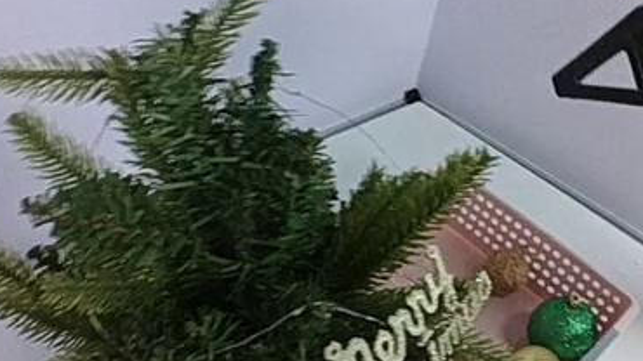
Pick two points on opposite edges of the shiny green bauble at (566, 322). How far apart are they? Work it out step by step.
Physical size: about 6.1 cm
Opposite edges: (550, 349), (581, 300)
Size in pixels = sqrt((581 - 550)^2 + (349 - 300)^2) = 58 px
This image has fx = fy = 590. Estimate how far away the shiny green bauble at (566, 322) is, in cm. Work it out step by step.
Depth = focal length * physical size / size in pixels = 590 * 6.1 / 58 = 62.1 cm
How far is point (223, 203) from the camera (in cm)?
22.1
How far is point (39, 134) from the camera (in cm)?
18.8
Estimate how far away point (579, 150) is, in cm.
91.8
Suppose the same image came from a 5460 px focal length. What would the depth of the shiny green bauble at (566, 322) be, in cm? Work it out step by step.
Depth = focal length * physical size / size in pixels = 5460 * 6.1 / 58 = 574.2 cm
